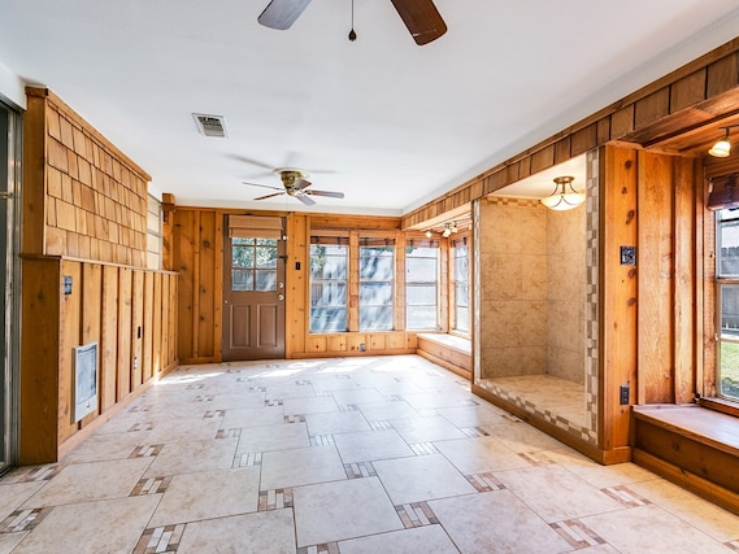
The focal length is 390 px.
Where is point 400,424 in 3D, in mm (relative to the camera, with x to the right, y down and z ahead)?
(279, 1315, 3444)

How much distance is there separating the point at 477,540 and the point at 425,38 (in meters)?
2.34

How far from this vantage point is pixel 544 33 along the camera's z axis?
201 centimetres

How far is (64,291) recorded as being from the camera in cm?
285

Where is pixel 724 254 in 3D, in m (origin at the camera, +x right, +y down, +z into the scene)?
(2.64, -0.16, 2.84)

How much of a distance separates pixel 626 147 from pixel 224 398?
4327mm

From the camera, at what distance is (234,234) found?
628 centimetres

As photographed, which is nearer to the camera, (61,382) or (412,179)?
(61,382)

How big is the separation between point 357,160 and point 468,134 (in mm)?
1232

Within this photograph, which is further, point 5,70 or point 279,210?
point 279,210

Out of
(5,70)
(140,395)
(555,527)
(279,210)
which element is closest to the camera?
(555,527)

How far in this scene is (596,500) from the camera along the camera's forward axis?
2225mm

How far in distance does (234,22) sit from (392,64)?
0.89 meters

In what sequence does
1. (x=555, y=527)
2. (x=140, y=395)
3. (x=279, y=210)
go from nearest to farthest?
(x=555, y=527), (x=140, y=395), (x=279, y=210)

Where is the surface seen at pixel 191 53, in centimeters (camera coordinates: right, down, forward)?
(-102, -128, 225)

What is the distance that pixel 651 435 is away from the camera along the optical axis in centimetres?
262

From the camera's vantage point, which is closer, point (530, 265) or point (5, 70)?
point (5, 70)

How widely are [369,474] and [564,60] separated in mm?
2819

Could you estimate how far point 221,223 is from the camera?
6.26 meters

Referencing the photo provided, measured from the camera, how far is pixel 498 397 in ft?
13.0

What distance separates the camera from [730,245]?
2795 mm

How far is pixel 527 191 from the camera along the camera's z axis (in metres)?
4.25

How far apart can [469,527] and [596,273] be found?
1862 mm
